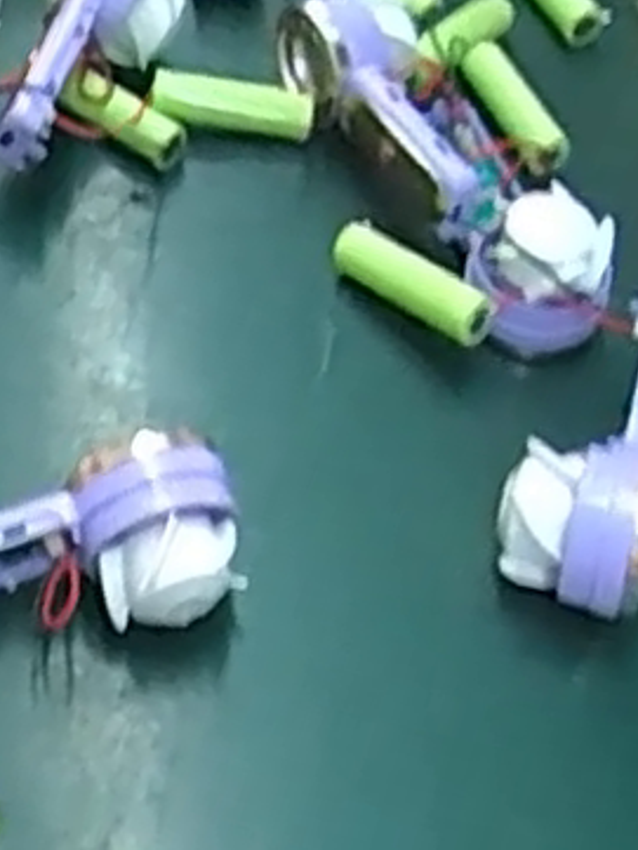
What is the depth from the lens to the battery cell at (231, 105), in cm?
46.3
